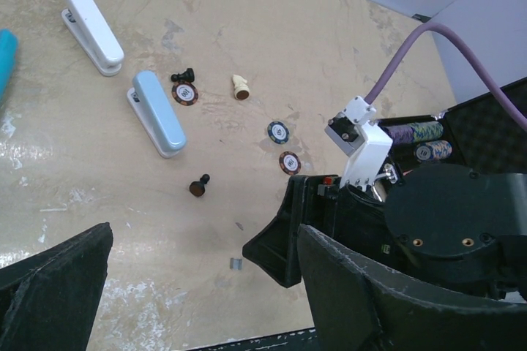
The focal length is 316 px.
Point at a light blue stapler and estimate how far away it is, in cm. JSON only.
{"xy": [158, 113], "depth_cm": 37.8}
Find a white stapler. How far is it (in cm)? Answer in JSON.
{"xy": [93, 35], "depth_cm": 37.6}
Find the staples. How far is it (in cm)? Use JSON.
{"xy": [236, 264], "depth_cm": 40.9}
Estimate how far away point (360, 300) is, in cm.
8.3
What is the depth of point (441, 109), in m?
0.76
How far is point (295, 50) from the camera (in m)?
0.60
